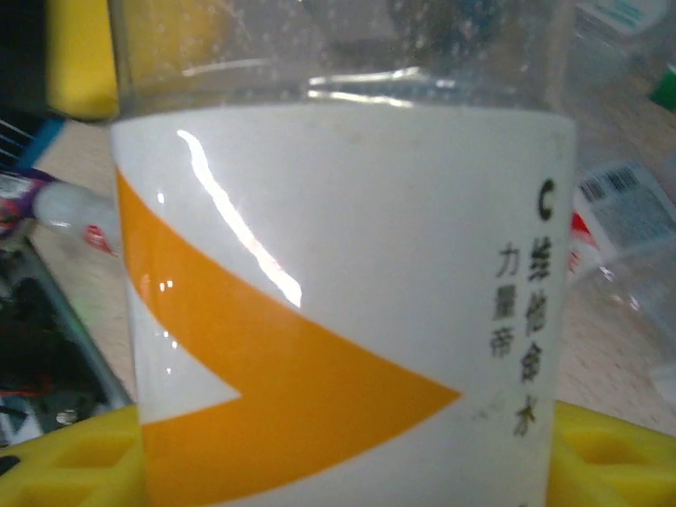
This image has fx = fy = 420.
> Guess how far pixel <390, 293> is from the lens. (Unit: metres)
0.045 m
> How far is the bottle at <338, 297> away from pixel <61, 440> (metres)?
0.056 m
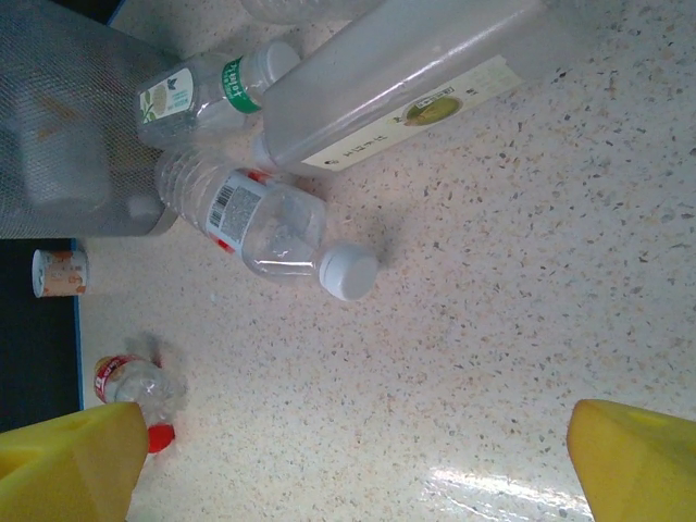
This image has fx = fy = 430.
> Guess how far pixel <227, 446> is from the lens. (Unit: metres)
0.396 m
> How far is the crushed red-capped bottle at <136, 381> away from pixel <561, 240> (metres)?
0.414 m
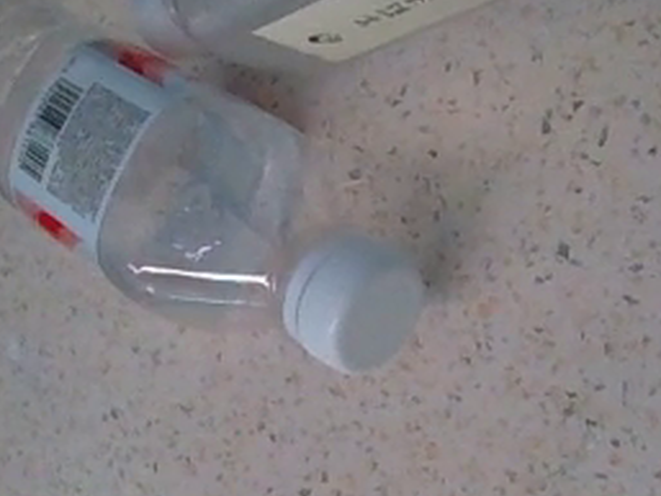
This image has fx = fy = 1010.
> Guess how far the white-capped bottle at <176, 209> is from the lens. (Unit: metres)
0.256 m
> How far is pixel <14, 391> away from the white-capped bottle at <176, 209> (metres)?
0.190 m
